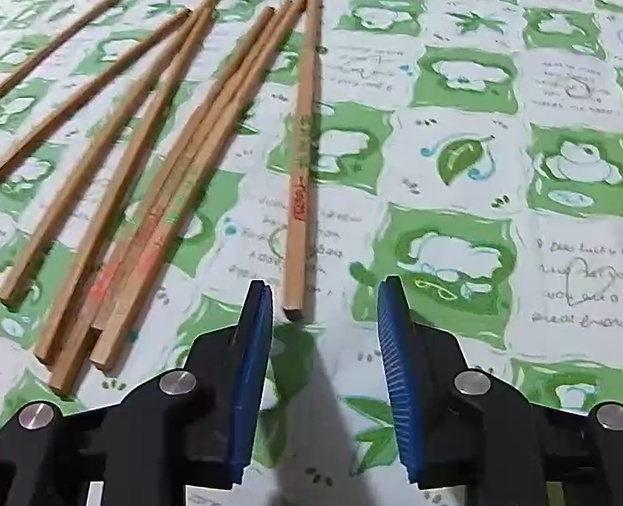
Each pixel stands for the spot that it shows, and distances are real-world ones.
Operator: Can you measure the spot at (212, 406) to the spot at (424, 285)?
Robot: Estimated: 8.0 cm.
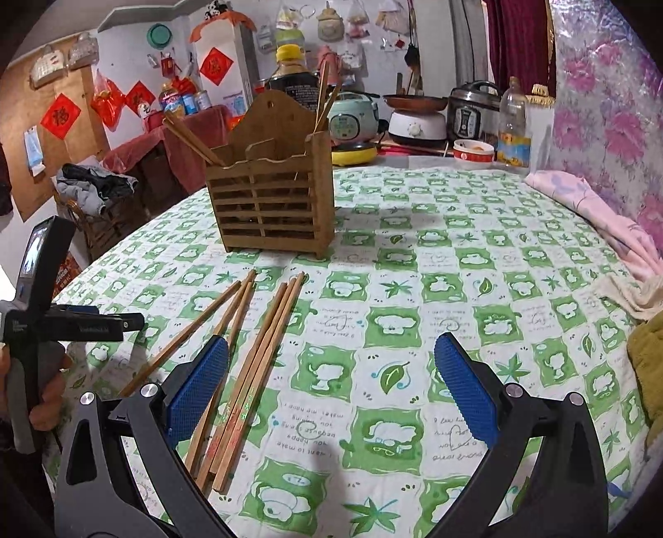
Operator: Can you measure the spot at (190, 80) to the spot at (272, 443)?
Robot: Estimated: 329.2 cm.
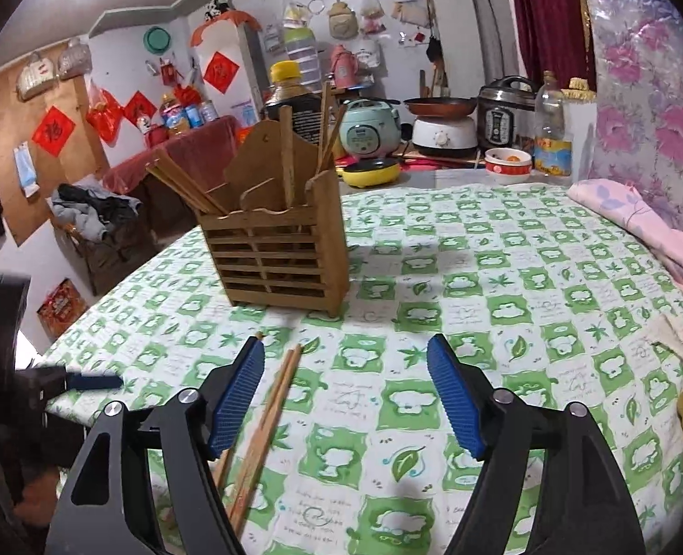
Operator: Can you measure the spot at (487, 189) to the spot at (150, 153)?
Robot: Estimated: 181.1 cm.
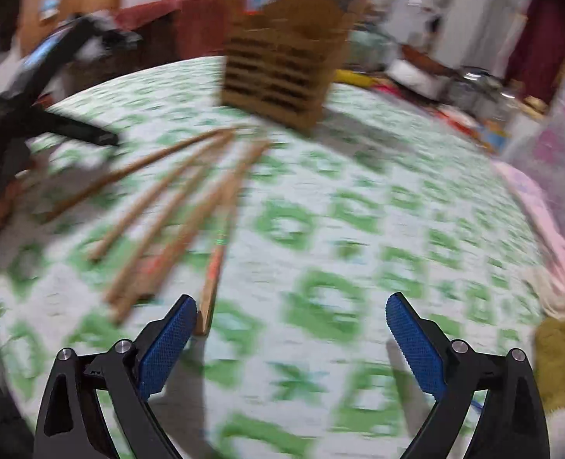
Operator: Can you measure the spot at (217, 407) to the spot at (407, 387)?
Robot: Estimated: 10.6 cm.
